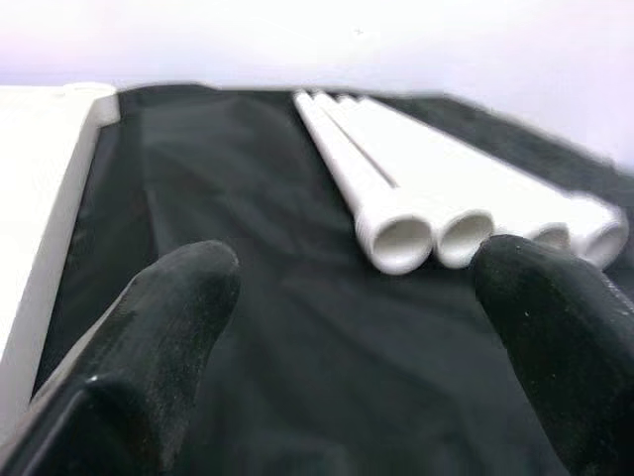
(1) What's the depth of the spot at (576, 312) in this frame (cm)?
Solution: 6.7
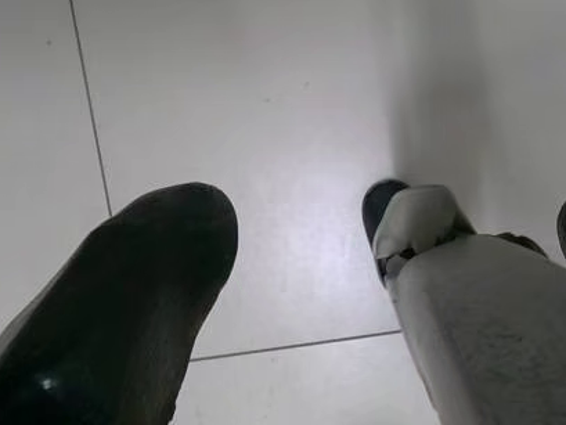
(2) What's the depth of the spot at (205, 231) in this frame (cm)?
Solution: 9.2
